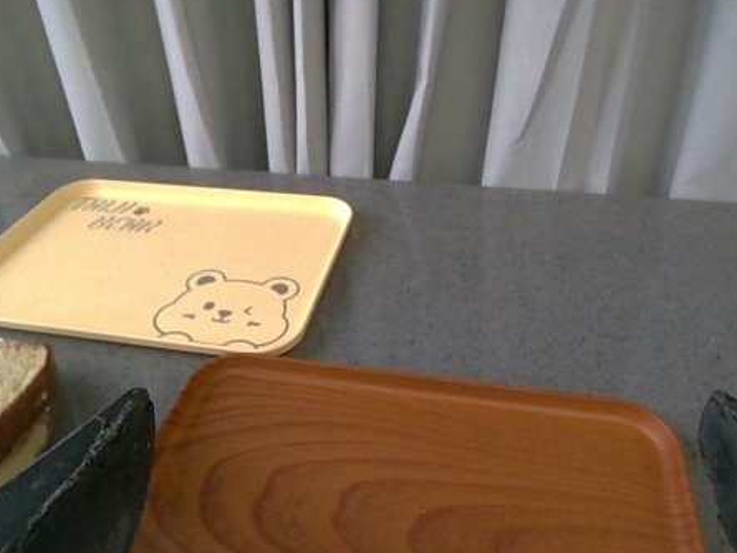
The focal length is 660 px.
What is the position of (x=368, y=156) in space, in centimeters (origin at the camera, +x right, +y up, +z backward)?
(0.0, 12.5, -68.2)

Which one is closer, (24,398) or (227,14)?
(24,398)

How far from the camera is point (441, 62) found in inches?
24.08

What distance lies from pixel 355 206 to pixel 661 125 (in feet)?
0.994

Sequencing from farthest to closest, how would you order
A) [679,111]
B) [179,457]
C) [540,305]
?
[679,111] > [540,305] > [179,457]

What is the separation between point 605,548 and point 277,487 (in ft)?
0.586

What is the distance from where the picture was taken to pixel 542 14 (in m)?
0.543

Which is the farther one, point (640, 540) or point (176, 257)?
point (176, 257)

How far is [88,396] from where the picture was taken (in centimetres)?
44.2

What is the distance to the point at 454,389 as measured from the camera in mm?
433

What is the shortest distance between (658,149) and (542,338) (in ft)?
0.908

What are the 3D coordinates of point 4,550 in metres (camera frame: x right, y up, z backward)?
(-0.036, -0.027, -0.066)

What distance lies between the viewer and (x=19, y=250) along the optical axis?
59.6 centimetres

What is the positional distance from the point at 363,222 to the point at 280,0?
219 millimetres

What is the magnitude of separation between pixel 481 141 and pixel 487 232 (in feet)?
0.372

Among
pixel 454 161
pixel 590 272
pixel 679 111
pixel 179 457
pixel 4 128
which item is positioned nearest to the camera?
pixel 179 457

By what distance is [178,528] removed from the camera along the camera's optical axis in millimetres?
355

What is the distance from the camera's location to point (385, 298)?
0.525 metres

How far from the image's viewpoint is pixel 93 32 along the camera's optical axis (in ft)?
2.185

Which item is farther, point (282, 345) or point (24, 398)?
point (282, 345)

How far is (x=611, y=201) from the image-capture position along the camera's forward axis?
65.3 cm

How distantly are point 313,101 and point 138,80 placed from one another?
211 mm

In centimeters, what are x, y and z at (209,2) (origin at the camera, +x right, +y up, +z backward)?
(-15.6, 26.8, -63.8)
